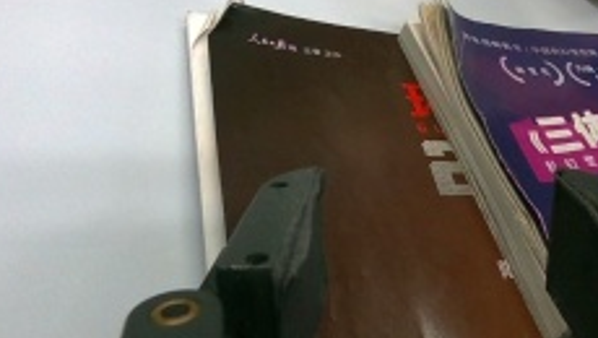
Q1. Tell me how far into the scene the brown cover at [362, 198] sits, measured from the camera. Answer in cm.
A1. 16.2 centimetres

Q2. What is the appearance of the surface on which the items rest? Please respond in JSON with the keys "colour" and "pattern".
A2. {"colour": "pale bluish white", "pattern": "plain"}

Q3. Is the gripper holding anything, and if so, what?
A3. The gripper does not appear to be holding anything, as its fingers are apart with nothing clasped between them.

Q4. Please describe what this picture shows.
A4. The picture shows a brown-covered publication and a purple-covered one lying on a pale, plain surface, with the dark fingers of a gripper in the foreground.

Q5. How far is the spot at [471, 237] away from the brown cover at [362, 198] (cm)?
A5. 3.5 centimetres

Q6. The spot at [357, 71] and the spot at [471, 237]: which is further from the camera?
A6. the spot at [357, 71]

